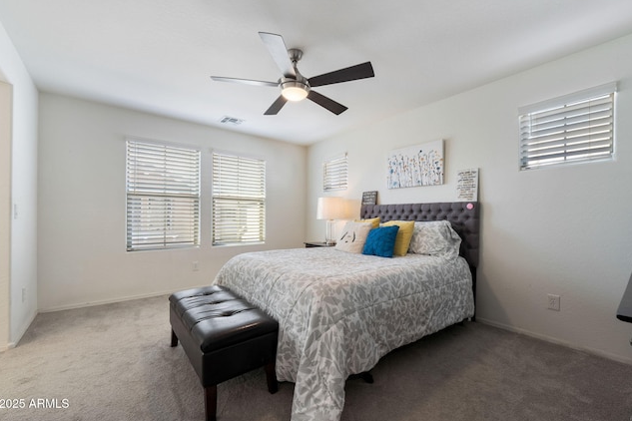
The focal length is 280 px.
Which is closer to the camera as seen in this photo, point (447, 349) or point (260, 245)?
point (447, 349)

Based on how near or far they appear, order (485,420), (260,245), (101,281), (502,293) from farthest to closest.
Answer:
(260,245) → (101,281) → (502,293) → (485,420)

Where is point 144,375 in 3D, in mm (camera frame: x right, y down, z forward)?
(-1201, 1156, 1953)

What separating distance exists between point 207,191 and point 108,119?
4.84 ft

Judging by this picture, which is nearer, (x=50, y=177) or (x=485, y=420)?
(x=485, y=420)

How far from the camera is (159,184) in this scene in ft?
12.6

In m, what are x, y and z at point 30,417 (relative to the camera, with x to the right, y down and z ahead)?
(-1.58, 1.15, 1.55)

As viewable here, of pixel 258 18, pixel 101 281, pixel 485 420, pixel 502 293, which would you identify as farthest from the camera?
pixel 101 281

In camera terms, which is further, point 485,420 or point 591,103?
point 591,103

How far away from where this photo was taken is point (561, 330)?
243 centimetres

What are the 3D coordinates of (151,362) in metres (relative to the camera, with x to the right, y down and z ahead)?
(-1.25, 1.16, 2.12)

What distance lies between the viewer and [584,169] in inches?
91.1

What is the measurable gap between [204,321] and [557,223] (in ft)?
9.68

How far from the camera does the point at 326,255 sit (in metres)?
2.79

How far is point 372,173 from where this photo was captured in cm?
409

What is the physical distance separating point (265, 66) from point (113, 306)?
3.25 m

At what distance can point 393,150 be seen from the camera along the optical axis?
3763 mm

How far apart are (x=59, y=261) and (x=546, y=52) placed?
534 centimetres

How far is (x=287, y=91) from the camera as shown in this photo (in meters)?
2.18

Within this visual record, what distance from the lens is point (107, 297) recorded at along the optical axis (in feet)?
11.4

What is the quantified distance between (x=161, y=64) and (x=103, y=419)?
2.67 m

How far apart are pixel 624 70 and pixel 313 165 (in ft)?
13.0

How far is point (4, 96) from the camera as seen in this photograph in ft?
7.45
